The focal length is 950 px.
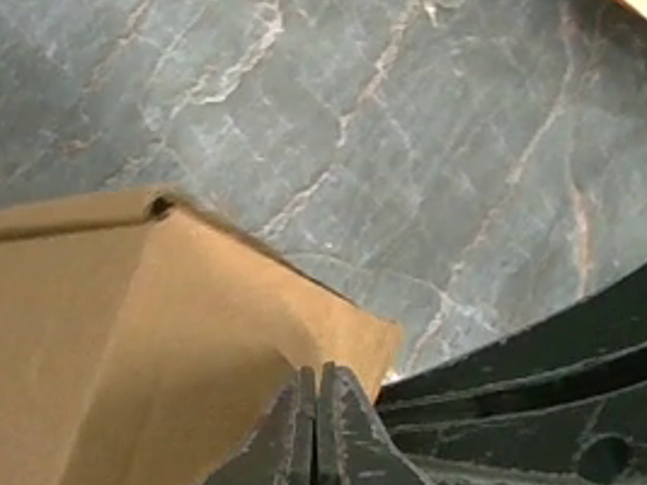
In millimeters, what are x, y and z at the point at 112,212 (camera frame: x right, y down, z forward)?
(-33, -5, 148)

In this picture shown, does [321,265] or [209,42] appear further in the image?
[321,265]

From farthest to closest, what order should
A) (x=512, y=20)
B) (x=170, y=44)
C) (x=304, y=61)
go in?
1. (x=512, y=20)
2. (x=304, y=61)
3. (x=170, y=44)

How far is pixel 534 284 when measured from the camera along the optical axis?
1.138 ft

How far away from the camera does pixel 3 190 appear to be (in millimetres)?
219

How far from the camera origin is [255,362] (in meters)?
0.147

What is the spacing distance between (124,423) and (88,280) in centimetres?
2.3

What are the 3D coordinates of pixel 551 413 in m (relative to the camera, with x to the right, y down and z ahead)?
(0.037, 0.028, 0.155)

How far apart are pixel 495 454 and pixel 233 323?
0.049 metres

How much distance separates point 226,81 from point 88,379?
0.459 ft

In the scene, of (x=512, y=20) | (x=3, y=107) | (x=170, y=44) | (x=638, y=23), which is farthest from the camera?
(x=638, y=23)

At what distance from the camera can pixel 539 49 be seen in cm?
34.6

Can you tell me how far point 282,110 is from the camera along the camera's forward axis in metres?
0.271

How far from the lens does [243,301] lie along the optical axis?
14.7 centimetres

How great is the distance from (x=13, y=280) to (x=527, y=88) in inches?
8.97

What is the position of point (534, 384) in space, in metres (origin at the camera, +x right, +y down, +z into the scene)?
(0.036, 0.024, 0.161)

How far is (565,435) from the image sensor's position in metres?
0.150

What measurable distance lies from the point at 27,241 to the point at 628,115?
0.285 meters

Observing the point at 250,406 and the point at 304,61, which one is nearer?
the point at 250,406

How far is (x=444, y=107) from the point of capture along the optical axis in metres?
0.314

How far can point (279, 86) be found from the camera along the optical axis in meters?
0.270

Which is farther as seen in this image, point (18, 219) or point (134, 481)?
point (18, 219)

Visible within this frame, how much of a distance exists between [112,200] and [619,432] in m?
0.086
